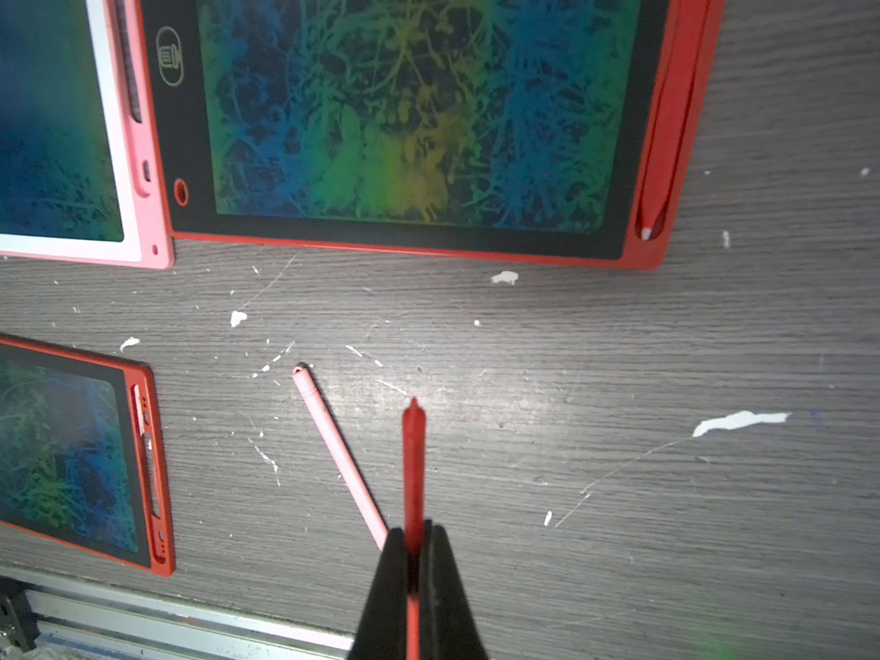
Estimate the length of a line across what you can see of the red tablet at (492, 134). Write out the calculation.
Actual span ≈ 22.3 cm
Edges: (158, 134), (692, 134)
Apparent span = 692 - 158 = 534 px
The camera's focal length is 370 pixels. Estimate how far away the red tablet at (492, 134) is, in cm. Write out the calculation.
Depth = focal length × actual span / apparent span = 370 × 22.3 / 534 = 15.5 cm
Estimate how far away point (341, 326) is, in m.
0.18
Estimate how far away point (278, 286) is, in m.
0.18
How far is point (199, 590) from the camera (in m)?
0.26
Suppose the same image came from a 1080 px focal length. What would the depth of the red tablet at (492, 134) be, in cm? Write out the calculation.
Depth = focal length × actual span / apparent span = 1080 × 22.3 / 534 = 45.1 cm
